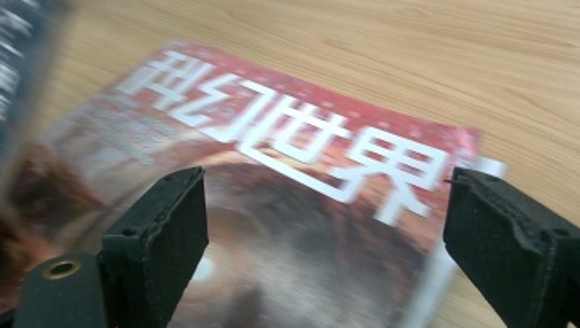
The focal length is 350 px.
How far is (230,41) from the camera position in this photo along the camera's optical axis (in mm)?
251

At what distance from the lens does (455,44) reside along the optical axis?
22.2cm

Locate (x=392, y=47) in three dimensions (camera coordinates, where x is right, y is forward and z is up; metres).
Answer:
(0.067, 0.227, 0.076)

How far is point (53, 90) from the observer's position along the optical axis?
0.239 m

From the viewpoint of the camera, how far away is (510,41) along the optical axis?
0.716ft

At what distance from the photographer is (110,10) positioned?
0.302 metres

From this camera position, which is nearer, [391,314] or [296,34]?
[391,314]

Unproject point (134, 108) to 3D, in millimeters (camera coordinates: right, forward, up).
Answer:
(-79, 179, 28)

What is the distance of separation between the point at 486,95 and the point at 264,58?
137mm

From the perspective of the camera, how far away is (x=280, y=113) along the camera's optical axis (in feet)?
0.543

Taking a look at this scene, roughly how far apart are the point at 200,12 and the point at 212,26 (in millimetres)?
28

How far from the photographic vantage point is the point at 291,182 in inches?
5.53

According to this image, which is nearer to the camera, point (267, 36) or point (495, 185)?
point (495, 185)

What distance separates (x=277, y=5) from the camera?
0.902 feet

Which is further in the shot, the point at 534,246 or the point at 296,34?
the point at 296,34

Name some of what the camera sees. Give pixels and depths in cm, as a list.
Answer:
- red-covered magazine [278, 238]: 12.6 cm
- white title characters [294, 137]: 15.5 cm

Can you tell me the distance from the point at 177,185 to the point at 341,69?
163mm

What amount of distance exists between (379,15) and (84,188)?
0.718 feet
